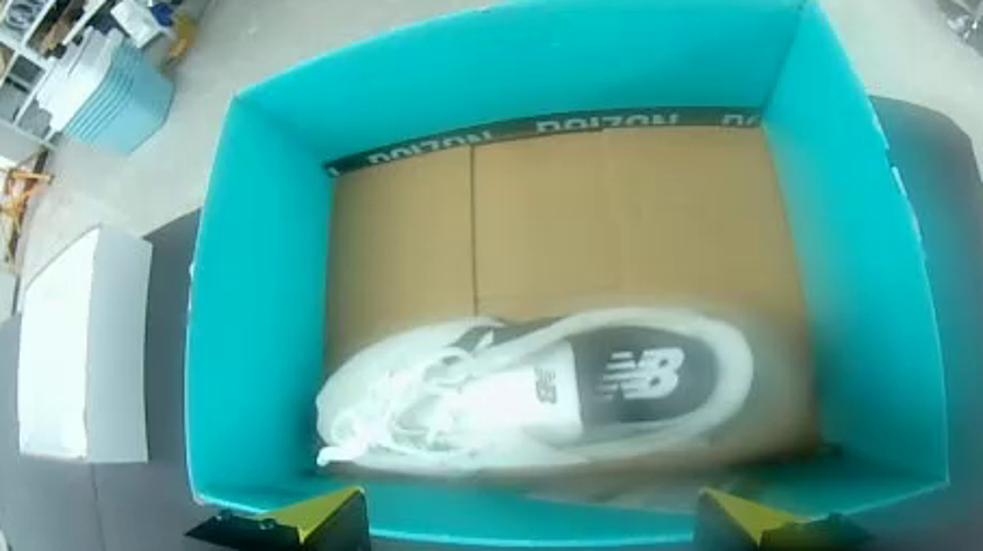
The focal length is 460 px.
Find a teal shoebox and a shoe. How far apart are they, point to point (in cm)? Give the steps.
Teal shoebox: pixel (626, 53), depth: about 25.9 cm
Shoe: pixel (467, 395), depth: about 25.1 cm
Gap in the image plane: about 24.0 cm
Depth gap = 25.9 - 25.1 = 0.8 cm
Straight-line distance = sqrt(gap in the image plane^2 + depth gap^2) = sqrt(24.0^2 + 0.8^2) = 24.0 cm
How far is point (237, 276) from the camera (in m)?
0.27
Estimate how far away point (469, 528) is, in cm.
19.1
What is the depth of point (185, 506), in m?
0.39
